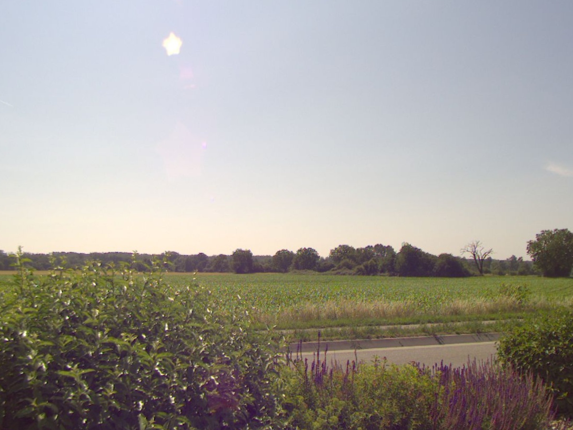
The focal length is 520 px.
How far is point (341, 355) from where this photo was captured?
8961 millimetres

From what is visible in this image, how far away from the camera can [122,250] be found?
249 centimetres

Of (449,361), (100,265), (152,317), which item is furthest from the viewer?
(449,361)

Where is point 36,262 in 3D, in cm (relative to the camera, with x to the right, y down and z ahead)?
(-126, 23, 247)

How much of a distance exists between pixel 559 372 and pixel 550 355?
18 cm

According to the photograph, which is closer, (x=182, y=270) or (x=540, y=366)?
(x=182, y=270)

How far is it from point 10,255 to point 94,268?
38cm

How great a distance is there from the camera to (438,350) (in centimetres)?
965

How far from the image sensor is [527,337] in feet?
19.2

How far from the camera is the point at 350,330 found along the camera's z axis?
10922 millimetres

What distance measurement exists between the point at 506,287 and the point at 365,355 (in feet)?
51.0

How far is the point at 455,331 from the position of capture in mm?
11776

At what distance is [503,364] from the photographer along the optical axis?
5.18m

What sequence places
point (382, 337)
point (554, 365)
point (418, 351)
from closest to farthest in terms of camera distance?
1. point (554, 365)
2. point (418, 351)
3. point (382, 337)

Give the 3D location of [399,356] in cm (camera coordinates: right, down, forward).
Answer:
(188, 231, 892)

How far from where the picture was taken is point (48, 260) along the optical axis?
7.68 ft

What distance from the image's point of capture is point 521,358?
5.67 metres

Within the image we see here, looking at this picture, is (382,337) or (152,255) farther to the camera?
(382,337)

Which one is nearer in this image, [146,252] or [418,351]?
[146,252]

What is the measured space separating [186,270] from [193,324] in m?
0.30

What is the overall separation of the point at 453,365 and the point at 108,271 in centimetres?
688

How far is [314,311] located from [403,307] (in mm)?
3573

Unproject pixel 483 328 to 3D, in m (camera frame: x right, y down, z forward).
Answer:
(4.42, 2.51, 12.30)
